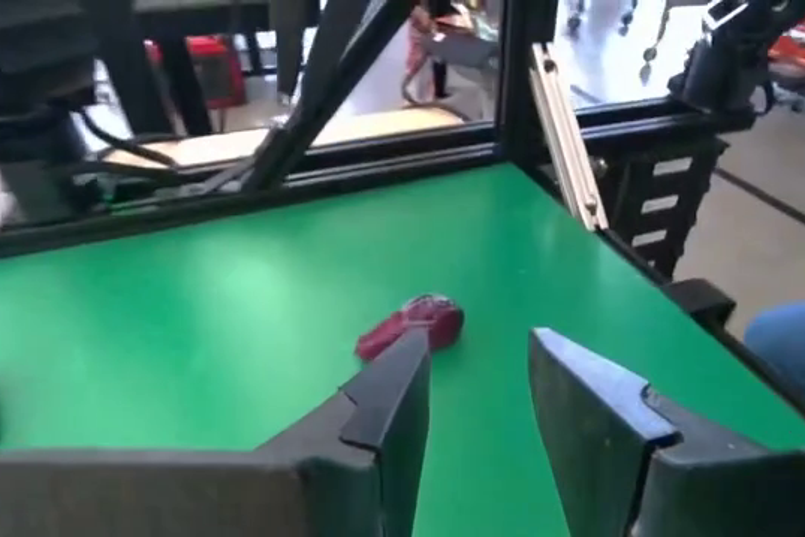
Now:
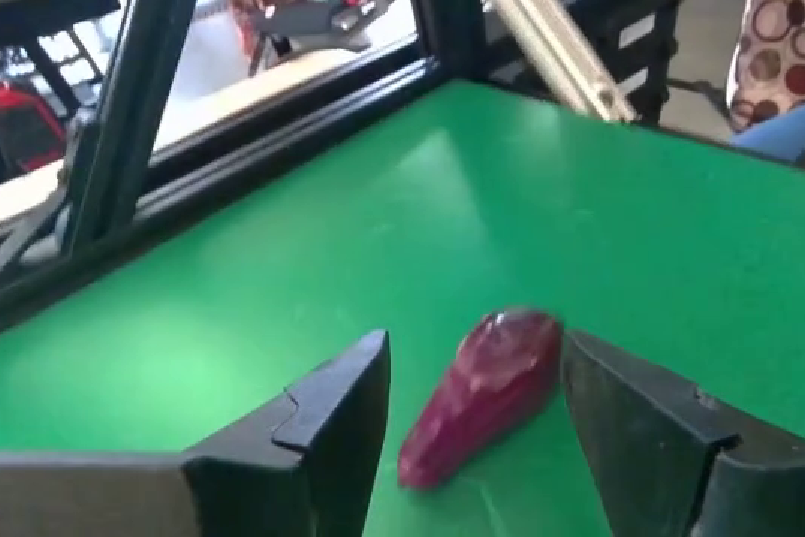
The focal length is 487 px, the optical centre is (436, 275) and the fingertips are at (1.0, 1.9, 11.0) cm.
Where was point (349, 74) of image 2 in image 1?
[448, 135]
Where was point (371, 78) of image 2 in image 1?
[460, 143]
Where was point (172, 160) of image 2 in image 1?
[320, 156]
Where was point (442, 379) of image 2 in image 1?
[389, 316]
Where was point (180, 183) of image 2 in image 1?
[318, 172]
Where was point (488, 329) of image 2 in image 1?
[424, 299]
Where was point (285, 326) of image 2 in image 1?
[338, 284]
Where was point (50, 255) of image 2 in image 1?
[233, 190]
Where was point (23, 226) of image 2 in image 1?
[227, 172]
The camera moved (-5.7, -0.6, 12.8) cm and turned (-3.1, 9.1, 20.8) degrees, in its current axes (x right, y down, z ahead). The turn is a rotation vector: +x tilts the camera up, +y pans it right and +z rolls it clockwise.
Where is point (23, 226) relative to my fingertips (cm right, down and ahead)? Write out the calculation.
In image 1: (227, 172)
Lens distortion: small
With the camera's turn undone = (227, 172) rotated by (3.1, -9.1, -20.8) degrees = (95, 238)
Parallax in x = 95 - 23 = 72 px
Pixels from centre = 95 - 436 = -341 px
Depth = (focal length * move right - pixels from centre * move ahead) / parallax = (487 * (-5.7) - (-341) * 12.8) / 72 = (-2775.9 - (-4364.8)) / 72 = 1588.9 / 72 = 22.1 cm
Right of the camera ≈ -19.1 cm
Down from the camera ≈ -2.2 cm
From the fingertips = (right, down, depth) - fingertips = (-19.1, -2.2, 22.1) - (1.0, 1.9, 11.0) = (-20.1, -4.1, 11.1) cm
Would the fingertips close on that exact spot? no
